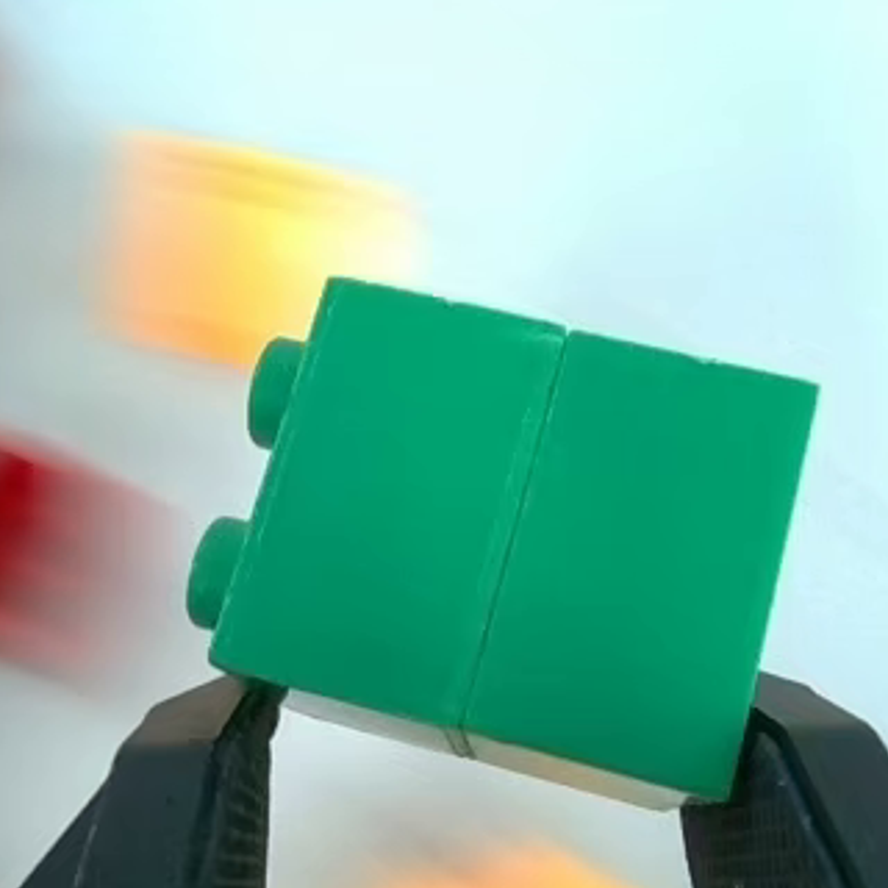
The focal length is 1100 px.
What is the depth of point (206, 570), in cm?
9.3
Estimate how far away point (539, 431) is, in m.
0.088
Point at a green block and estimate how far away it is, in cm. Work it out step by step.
Location: (351, 595)
Edge pixels: (313, 695), (421, 299)
Span in the image = √((421 − 313)² + (695 − 299)²) = 410 px
Real span ≈ 3.4 cm
Depth = focal length × real span ÷ span in the image = 1100 × 3.4 ÷ 410 = 9.1 cm
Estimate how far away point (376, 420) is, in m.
0.090
